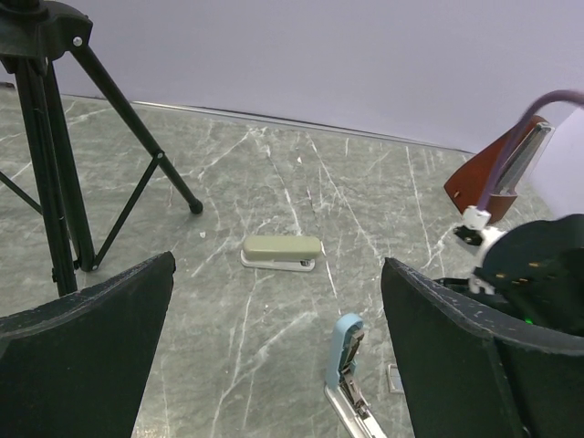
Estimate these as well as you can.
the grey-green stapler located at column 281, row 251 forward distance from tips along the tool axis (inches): 7
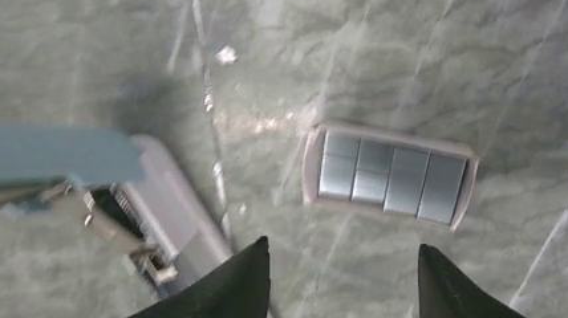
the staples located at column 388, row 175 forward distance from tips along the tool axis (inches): 2
